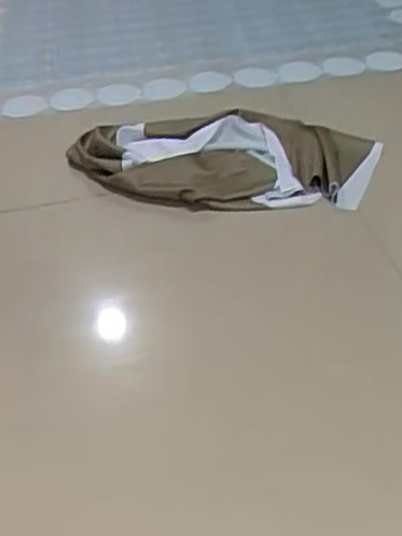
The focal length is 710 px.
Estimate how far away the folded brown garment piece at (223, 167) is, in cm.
87.9
